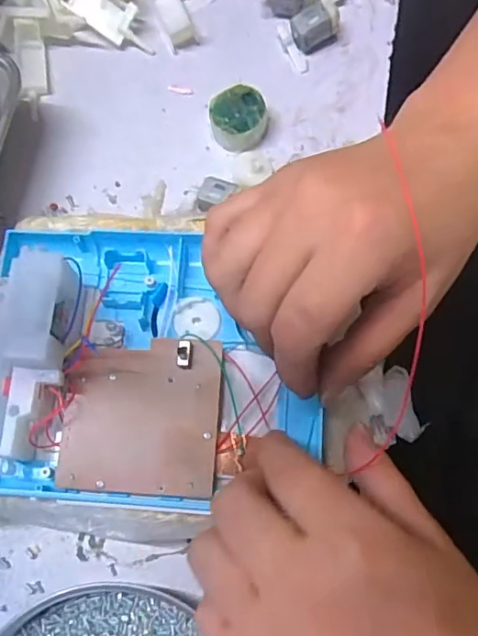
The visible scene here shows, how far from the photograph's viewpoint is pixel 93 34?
36.3 centimetres

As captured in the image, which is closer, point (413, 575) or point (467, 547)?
point (413, 575)

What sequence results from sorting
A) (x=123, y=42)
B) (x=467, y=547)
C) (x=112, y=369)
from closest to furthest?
(x=112, y=369)
(x=467, y=547)
(x=123, y=42)

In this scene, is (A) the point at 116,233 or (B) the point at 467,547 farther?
(B) the point at 467,547

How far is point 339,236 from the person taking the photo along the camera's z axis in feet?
0.622

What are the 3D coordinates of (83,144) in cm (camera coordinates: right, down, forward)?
(-9.4, -10.3, 34.3)

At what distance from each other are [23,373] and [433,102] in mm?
207

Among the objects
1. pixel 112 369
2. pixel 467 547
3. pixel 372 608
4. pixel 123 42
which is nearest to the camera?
pixel 372 608

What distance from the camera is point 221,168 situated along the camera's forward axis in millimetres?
334

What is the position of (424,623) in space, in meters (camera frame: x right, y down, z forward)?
(0.057, 0.094, 0.152)

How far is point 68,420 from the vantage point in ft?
0.818

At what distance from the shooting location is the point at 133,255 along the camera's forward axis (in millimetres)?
278

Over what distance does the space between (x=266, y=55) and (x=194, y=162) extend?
86 mm

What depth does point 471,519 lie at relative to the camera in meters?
0.318

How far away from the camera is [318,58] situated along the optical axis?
1.183 ft

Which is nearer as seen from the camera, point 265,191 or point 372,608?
point 372,608

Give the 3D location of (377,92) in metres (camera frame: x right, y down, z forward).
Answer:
(0.084, -0.135, 0.351)

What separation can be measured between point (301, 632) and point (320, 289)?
0.115 meters

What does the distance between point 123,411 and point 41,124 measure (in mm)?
199

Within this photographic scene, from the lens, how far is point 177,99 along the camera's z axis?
351 mm

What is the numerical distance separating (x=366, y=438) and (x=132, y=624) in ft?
0.484

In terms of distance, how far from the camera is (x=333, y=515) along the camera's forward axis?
0.171 meters

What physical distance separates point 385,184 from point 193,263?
11.4 cm
